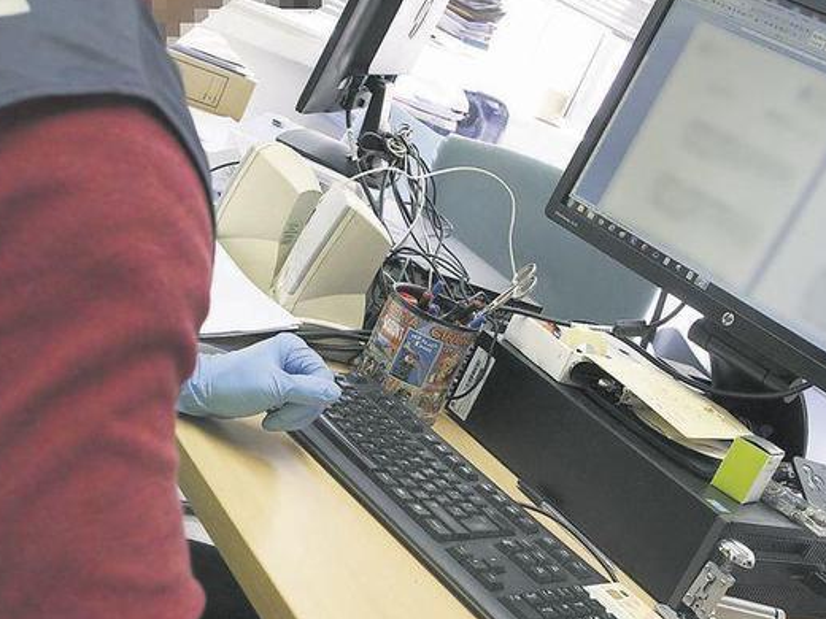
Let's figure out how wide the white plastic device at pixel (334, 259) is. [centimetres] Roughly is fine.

9 centimetres.

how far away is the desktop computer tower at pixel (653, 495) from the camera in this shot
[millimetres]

1399 millimetres.

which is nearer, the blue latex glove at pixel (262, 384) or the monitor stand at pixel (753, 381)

The blue latex glove.

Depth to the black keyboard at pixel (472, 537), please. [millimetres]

1285 millimetres.

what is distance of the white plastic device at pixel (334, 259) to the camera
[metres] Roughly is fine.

1.59 metres.

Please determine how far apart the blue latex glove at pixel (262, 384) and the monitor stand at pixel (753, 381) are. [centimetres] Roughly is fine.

54 centimetres.

